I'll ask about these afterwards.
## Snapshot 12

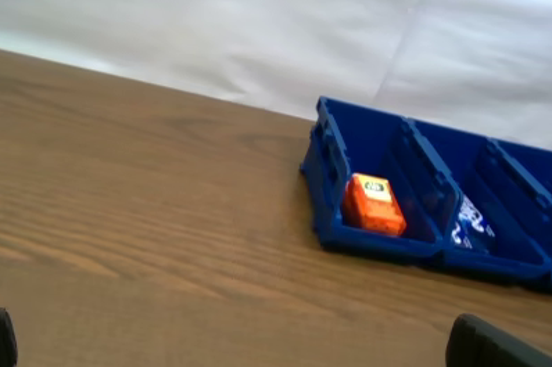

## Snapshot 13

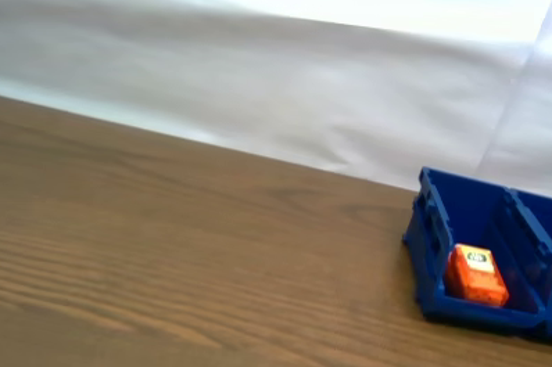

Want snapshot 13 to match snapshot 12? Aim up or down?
down
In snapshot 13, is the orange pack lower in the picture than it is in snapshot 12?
yes
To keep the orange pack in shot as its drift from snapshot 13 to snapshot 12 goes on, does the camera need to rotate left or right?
left
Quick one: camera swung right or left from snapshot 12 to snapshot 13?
left
